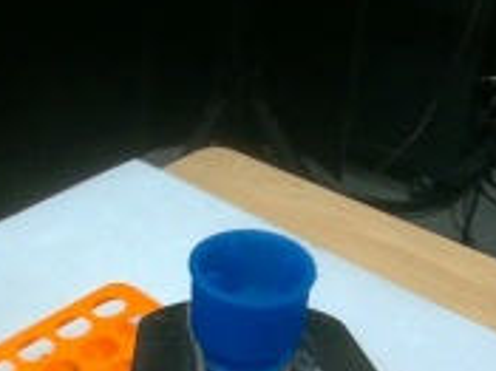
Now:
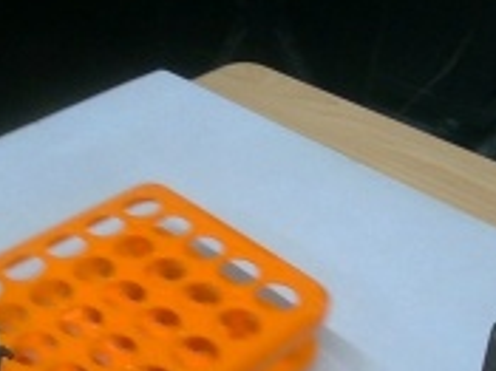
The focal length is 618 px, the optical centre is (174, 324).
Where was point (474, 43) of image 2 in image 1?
[442, 108]
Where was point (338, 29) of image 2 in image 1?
[312, 98]
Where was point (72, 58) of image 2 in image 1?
[58, 132]
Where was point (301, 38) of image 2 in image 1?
[278, 107]
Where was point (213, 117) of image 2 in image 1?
[183, 206]
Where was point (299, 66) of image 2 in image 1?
[276, 133]
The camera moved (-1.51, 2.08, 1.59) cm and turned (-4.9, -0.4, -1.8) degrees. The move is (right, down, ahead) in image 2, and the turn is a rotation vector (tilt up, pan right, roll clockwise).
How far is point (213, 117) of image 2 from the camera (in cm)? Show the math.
In image 1: (183, 206)
Lens distortion: small
Corrected for the turn = (183, 206) rotated by (4.9, 0.4, 1.8) degrees = (192, 151)
Shift in y = 151 - 117 = 34 px
Pixels from centre = 151 - 324 = -173 px
Depth = (focal length * move down - pixels from centre * move ahead) / shift = (618 * 2.08 - (-173) * 1.59) / 34 = (1285.44 - (-275.07)) / 34 = 1560.51 / 34 = 45.9 cm
